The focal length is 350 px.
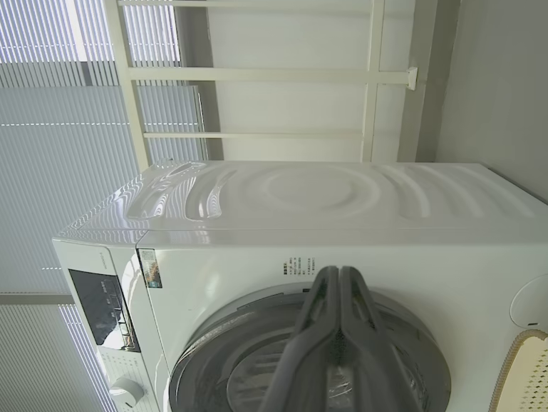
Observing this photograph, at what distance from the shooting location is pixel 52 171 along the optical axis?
1523mm

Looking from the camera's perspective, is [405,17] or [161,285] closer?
[161,285]

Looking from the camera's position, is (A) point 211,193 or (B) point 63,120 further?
(B) point 63,120

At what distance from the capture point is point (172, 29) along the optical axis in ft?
3.956

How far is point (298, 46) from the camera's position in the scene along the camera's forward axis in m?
1.213

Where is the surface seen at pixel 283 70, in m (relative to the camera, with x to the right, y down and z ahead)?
(0.037, -0.462, 1.223)

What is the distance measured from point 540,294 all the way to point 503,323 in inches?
2.91

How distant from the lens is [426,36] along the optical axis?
1101 mm

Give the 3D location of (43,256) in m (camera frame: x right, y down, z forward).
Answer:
(-0.996, 0.223, 1.674)

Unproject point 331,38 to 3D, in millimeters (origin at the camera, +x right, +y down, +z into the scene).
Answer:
(194, -567, 1193)

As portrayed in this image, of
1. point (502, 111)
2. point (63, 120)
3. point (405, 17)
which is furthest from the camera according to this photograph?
point (63, 120)

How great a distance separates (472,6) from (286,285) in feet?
3.175

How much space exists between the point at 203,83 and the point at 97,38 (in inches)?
15.50

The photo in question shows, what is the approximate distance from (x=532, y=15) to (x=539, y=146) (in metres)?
0.271

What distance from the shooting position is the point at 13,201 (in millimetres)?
1583

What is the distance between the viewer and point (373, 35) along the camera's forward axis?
1.122 meters

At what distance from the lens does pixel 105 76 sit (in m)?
1.367

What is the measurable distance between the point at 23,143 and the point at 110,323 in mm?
1236

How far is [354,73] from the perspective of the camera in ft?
3.961

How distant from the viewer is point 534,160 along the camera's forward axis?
63.9 centimetres

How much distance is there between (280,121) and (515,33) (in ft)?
2.618

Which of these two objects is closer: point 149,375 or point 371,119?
point 149,375

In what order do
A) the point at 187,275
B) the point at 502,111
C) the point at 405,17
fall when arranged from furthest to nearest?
1. the point at 405,17
2. the point at 502,111
3. the point at 187,275
